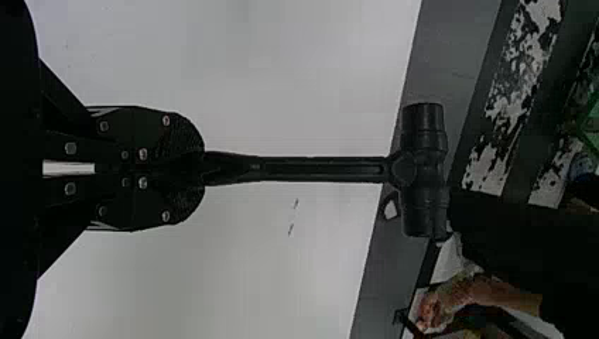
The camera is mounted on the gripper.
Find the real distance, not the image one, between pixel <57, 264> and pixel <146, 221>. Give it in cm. 25.5
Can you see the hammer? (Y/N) Y.
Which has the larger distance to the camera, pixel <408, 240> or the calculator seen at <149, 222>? Not in the image.
